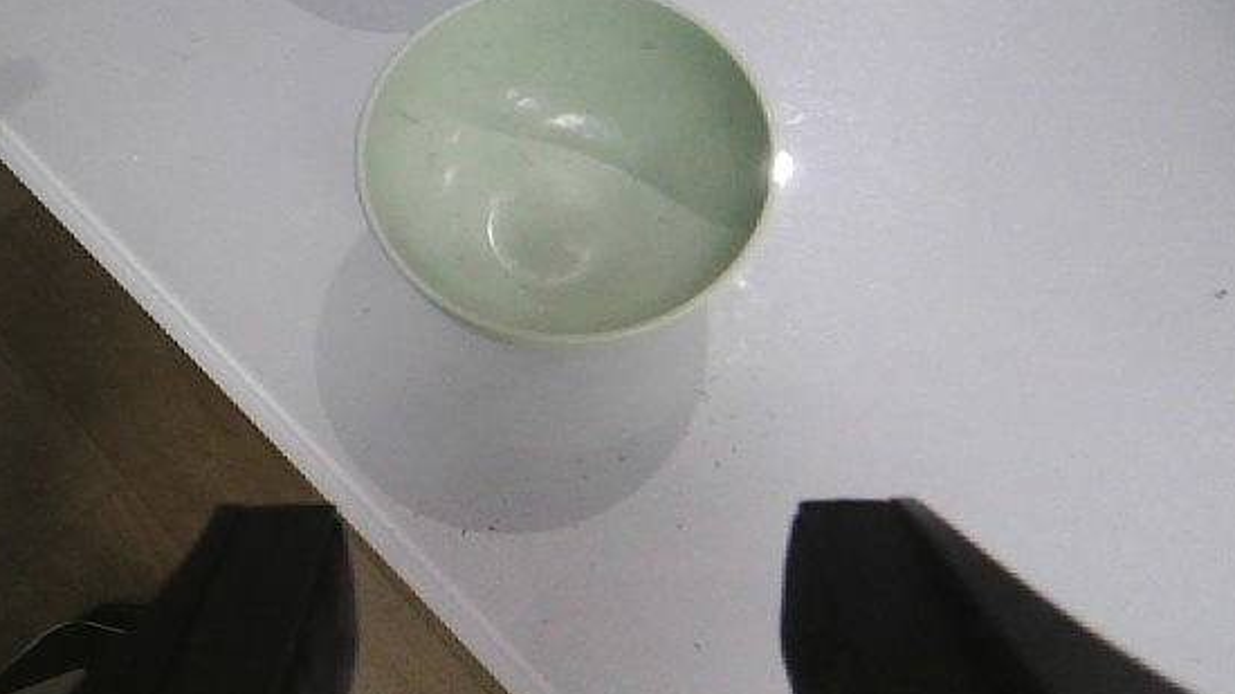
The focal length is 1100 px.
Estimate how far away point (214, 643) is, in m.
0.090
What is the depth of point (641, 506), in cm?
36.5
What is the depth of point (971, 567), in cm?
9.6
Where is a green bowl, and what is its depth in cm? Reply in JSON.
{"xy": [562, 167], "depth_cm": 39.5}
